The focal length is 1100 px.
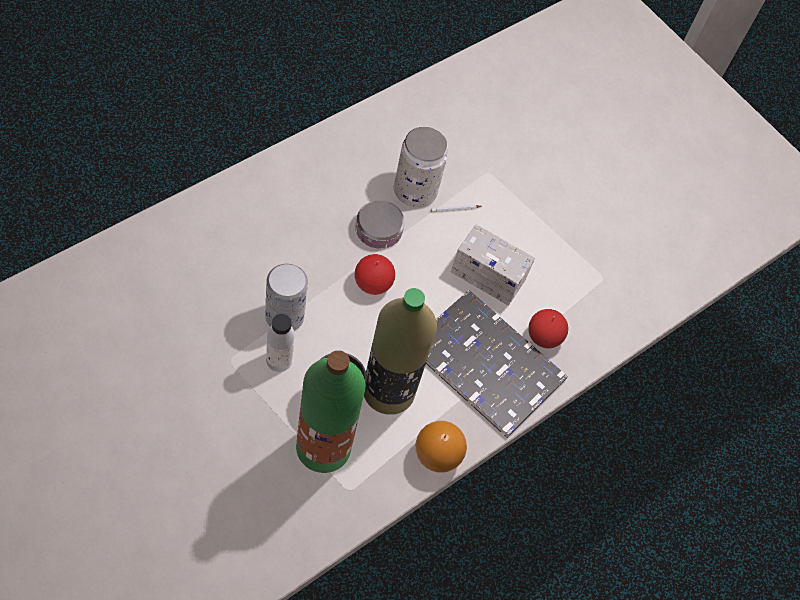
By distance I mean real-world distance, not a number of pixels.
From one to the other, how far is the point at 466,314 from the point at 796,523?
1235 millimetres

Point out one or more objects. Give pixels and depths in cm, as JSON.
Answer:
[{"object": "bottle", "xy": [280, 343], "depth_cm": 172.1}, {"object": "can", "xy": [379, 224], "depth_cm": 193.0}]

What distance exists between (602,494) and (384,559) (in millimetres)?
549

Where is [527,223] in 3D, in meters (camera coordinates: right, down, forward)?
(0.233, -0.140, 2.014)

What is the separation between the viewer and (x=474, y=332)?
6.143 feet

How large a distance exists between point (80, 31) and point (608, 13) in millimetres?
1569

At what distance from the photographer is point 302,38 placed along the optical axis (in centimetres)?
319.7

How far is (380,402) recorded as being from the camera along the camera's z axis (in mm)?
1760

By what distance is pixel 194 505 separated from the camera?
66.07 inches

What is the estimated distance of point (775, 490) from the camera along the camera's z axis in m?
2.674

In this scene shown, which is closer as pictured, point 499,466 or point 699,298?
point 699,298

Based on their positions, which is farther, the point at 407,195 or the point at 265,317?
the point at 407,195

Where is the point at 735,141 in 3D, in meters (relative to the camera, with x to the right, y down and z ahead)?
(0.663, -0.313, 2.174)

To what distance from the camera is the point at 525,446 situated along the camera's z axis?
2649 millimetres

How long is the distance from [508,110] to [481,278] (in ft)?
1.359

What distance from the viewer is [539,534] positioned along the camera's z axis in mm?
2544

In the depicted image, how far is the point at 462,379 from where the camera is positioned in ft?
5.989
